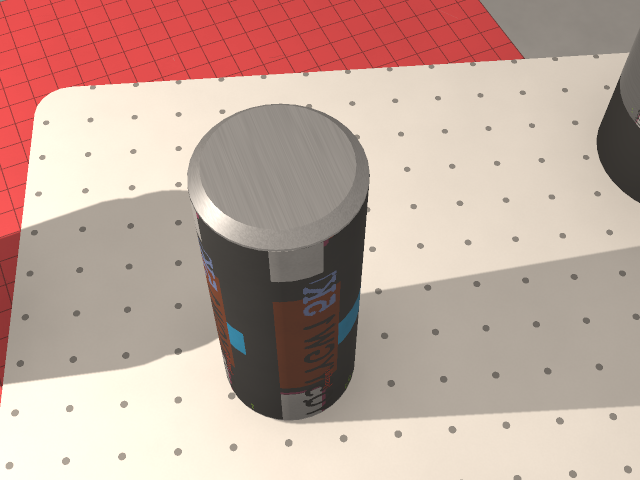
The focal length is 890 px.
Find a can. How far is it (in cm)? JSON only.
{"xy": [282, 252], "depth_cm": 24.4}
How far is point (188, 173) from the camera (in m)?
0.257
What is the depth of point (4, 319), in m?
0.379
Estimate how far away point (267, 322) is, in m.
0.280
